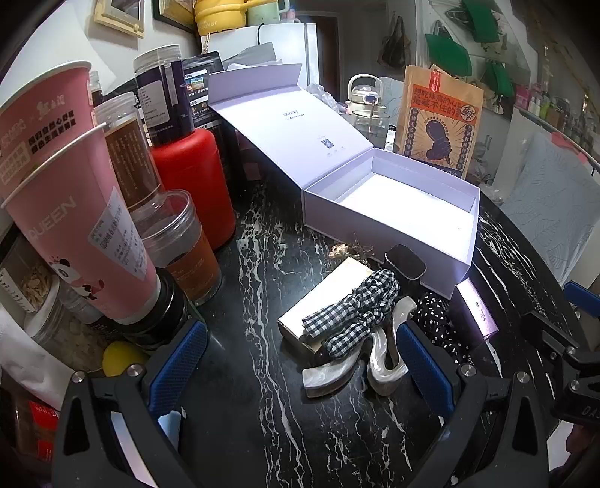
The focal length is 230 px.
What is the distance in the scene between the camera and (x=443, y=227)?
0.311 metres

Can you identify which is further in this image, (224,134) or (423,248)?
(224,134)

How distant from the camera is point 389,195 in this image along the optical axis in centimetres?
37.5

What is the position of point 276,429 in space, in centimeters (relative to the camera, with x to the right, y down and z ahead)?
(-1.9, 14.8, 15.3)

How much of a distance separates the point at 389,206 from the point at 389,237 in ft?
0.435

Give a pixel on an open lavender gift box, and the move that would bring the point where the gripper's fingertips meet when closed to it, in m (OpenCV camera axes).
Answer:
(375, 233), offset (0.087, -0.058, 0.122)

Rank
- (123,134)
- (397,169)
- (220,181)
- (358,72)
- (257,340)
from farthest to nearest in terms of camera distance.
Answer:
(358,72)
(397,169)
(220,181)
(257,340)
(123,134)

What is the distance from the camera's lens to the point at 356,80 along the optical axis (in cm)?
46.2

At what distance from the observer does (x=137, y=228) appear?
17.1 cm

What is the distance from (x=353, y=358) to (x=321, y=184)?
23.5 centimetres

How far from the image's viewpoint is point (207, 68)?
10.68 inches

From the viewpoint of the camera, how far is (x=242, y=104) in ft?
1.042

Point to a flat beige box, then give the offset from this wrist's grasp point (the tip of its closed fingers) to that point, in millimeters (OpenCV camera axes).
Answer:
(319, 300), offset (18, 7, 70)

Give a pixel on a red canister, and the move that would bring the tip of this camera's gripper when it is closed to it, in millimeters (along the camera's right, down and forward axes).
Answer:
[195, 188], offset (-117, -109, 104)

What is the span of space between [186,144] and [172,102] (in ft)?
0.177

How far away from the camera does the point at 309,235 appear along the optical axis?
1.037 feet

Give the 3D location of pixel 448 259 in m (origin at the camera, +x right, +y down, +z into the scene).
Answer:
(0.155, 0.005, 0.203)

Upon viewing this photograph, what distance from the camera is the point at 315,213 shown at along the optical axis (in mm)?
300

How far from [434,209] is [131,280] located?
42.0 cm

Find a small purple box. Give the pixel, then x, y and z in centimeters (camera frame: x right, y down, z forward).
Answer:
(476, 308), at (12.8, 3.9, 12.7)

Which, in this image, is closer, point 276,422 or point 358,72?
point 276,422

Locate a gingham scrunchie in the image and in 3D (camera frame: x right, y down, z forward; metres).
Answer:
[356,312], at (0.044, 0.045, 0.170)
